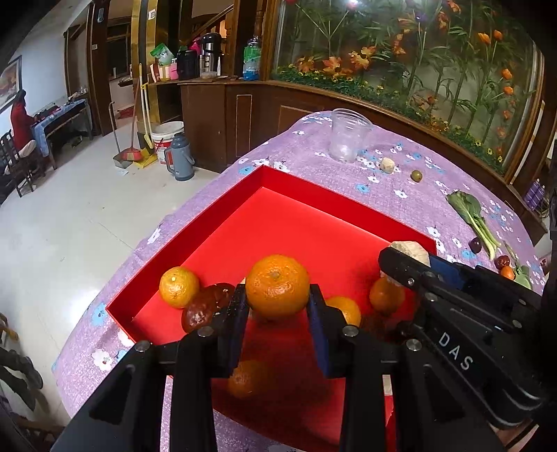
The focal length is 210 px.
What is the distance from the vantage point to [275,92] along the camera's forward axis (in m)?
1.144

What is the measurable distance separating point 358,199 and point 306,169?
3.71 inches

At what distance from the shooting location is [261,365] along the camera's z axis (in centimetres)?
11.5

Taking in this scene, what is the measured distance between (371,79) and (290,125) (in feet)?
2.051

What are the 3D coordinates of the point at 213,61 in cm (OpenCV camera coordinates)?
(-48.5, -130.4, 115.9)

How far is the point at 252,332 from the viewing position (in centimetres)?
15.3

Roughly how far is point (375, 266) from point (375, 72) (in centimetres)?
129.0

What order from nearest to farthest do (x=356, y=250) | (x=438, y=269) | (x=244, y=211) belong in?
1. (x=438, y=269)
2. (x=356, y=250)
3. (x=244, y=211)

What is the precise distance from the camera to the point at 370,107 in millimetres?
979

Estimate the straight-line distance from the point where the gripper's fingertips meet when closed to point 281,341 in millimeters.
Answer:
52

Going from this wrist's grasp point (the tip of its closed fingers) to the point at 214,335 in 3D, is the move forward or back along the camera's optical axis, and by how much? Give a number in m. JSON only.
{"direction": "back", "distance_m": 0.054}

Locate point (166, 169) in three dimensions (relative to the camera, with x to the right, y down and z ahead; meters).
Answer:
(-0.972, -0.567, 1.618)

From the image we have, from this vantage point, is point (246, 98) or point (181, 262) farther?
point (246, 98)

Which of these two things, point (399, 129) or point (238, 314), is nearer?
point (238, 314)

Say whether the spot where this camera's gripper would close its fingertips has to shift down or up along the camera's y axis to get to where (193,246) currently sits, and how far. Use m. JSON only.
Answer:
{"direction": "up", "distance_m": 0.023}

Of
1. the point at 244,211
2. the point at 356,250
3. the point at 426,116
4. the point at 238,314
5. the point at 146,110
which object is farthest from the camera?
the point at 146,110

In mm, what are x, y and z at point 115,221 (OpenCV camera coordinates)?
(-1136, -89, 1181)

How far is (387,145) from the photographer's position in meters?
0.470

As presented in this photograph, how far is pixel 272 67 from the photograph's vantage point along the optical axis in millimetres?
1087

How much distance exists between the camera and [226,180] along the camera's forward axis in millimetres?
282

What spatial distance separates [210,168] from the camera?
1.599 metres

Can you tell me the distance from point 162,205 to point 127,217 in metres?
0.276

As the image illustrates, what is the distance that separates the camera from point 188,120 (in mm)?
1351

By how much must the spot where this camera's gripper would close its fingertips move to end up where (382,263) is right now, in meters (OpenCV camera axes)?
(0.074, -0.014, 0.008)

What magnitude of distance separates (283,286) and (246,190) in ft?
0.559

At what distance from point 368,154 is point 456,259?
0.281 m

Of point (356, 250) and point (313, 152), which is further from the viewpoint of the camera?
point (313, 152)
